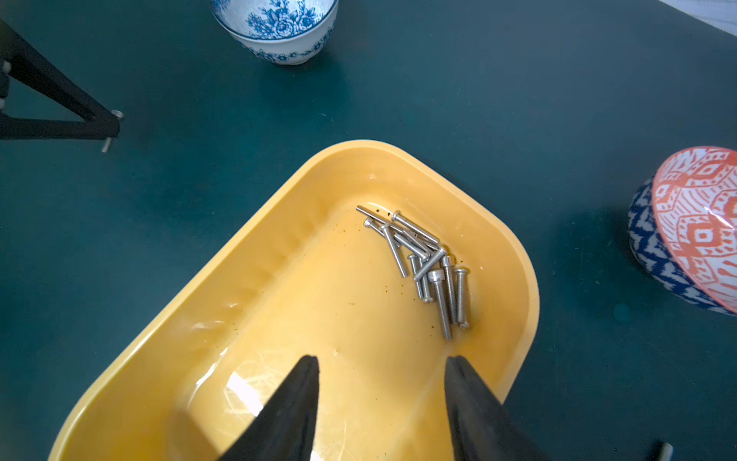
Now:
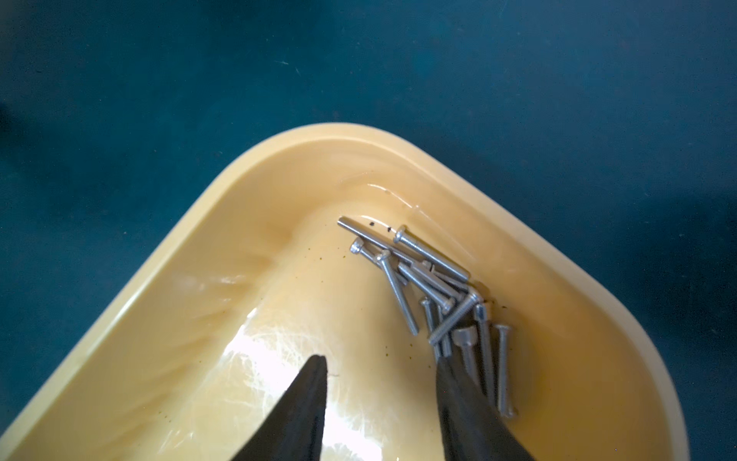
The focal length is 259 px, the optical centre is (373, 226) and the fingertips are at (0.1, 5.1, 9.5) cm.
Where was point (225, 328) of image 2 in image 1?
[280, 272]
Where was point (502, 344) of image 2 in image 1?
[460, 280]
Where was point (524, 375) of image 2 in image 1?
[475, 302]
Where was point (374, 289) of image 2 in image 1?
[379, 249]
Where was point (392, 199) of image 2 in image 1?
[391, 193]
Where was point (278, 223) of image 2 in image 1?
[322, 205]
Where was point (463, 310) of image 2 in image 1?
[436, 259]
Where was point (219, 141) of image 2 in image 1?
[280, 159]
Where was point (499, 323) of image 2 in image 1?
[458, 268]
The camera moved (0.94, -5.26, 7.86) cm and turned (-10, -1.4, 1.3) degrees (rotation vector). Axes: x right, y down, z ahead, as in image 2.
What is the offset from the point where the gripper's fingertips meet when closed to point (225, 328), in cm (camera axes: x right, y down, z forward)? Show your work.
Match in image 1: (280, 272)
Lens distortion: small
With the camera's turn undone = (280, 272) rotated by (10, 1.4, -1.3) degrees = (289, 228)
Shift in y = 228 − 328 = -100 px
Pixels from centre = 228 − 226 = 2 px
Depth = (focal length × move down − pixels from centre × move ahead) ÷ shift = (259 × (-5.26) − 2 × 7.86) ÷ (-100) = (-1362.34 − 15.72) ÷ (-100) = -1378.06 ÷ (-100) = 13.8 cm
Right of the camera ≈ -8.0 cm
Down from the camera ≈ 5.1 cm
Offset = (right, down, depth) − fingertips = (-8.0, 5.1, 13.8) − (0.1, 5.1, 9.5) = (-8.1, 0.0, 4.3) cm
Between the fingers? no
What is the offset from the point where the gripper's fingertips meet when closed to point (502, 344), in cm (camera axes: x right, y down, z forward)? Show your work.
Match in image 1: (460, 280)
Lens distortion: small
With the camera's turn undone = (460, 280) rotated by (10, 1.4, -1.3) degrees = (466, 232)
Shift in y = 232 − 344 = -112 px
Pixels from centre = 232 − 226 = 6 px
Depth = (focal length × move down − pixels from centre × move ahead) ÷ shift = (259 × (-5.26) − 6 × 7.86) ÷ (-112) = (-1362.34 − 47.16) ÷ (-112) = -1409.5 ÷ (-112) = 12.6 cm
Right of the camera ≈ 6.3 cm
Down from the camera ≈ 5.4 cm
Offset = (right, down, depth) − fingertips = (6.3, 5.4, 12.6) − (0.1, 5.1, 9.5) = (6.2, 0.3, 3.1) cm
Between the fingers? no
